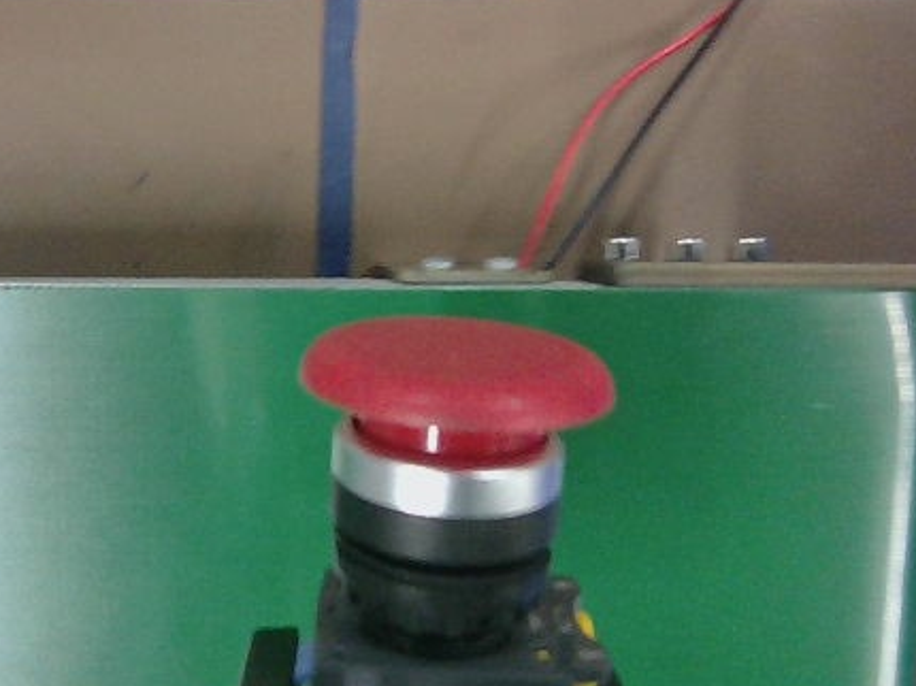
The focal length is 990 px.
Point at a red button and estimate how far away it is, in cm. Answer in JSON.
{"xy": [452, 378], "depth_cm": 13.2}
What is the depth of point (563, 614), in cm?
14.5
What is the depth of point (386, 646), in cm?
13.5
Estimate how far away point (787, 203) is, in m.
0.28
